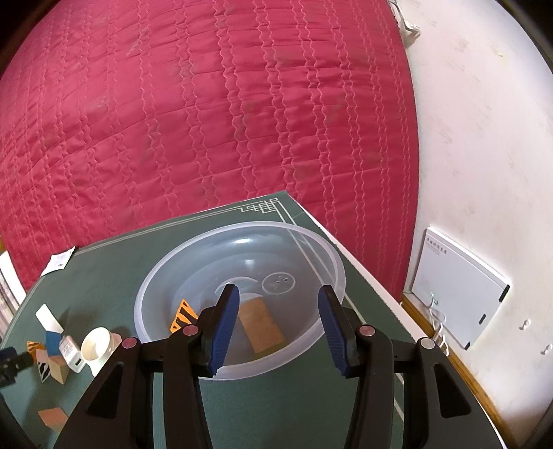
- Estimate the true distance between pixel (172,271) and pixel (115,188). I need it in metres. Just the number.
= 0.36
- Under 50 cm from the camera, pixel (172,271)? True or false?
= true
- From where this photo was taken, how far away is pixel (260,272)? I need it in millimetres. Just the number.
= 259
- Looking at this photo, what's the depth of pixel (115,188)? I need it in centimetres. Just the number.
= 41
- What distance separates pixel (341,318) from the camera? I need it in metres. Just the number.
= 0.08
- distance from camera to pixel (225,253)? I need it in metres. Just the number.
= 0.29
